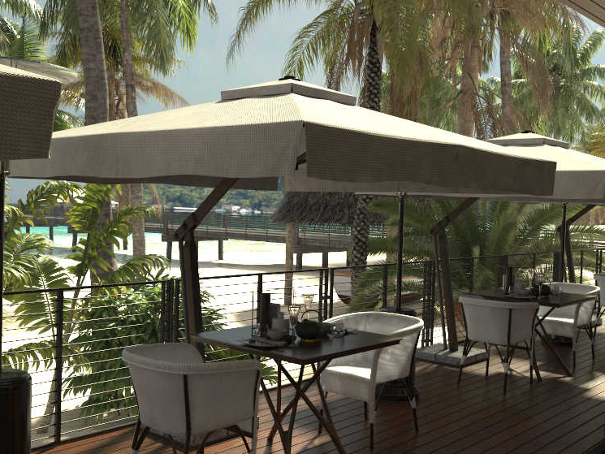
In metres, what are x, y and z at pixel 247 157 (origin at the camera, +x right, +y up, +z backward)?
(-0.22, 0.28, -2.90)

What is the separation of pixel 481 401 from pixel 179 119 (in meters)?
3.61

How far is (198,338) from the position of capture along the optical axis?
432cm

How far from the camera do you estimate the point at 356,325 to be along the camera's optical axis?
5.21 meters

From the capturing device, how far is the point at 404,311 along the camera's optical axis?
5765mm

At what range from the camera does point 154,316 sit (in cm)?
1058

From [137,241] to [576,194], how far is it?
2000 centimetres

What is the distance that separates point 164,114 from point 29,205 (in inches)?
263

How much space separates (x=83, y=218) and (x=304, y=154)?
6397 mm

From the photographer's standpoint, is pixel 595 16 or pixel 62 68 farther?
pixel 595 16

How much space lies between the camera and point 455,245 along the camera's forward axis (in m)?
13.5

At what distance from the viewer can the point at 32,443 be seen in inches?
390

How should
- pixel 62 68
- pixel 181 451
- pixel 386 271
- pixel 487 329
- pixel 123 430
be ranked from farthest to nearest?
pixel 386 271 > pixel 487 329 > pixel 123 430 > pixel 181 451 > pixel 62 68

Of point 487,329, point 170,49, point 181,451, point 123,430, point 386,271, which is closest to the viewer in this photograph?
point 181,451

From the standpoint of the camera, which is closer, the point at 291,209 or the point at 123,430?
the point at 123,430

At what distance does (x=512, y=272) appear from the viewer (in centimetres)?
696

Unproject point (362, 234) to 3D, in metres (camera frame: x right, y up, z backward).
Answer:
(1.18, -0.14, -14.12)

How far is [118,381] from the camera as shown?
10257mm

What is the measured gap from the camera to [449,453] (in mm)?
4567

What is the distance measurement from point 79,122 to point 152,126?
32.9 m

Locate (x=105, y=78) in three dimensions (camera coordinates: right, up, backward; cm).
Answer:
(-314, 238, -1158)

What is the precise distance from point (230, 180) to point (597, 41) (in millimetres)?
48782

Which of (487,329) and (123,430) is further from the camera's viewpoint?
(487,329)
